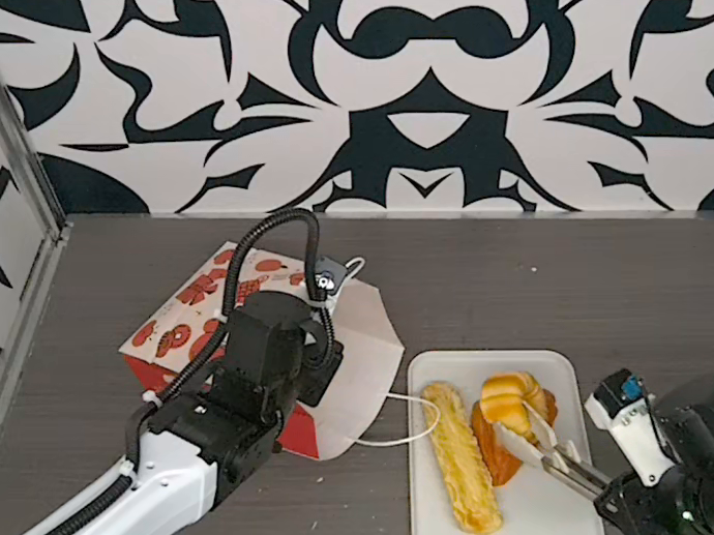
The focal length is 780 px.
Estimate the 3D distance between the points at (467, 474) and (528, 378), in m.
0.134
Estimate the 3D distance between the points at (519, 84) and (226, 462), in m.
0.731
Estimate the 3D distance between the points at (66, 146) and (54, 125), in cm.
3.8
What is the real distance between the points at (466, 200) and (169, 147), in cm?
46.6
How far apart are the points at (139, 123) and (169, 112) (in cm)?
5.1
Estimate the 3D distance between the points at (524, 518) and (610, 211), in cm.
57.0
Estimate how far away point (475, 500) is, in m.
0.901
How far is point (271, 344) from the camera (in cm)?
62.6
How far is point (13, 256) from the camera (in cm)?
112.7
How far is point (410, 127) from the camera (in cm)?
115.1
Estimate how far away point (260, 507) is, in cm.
93.9
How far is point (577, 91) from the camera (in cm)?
111.2
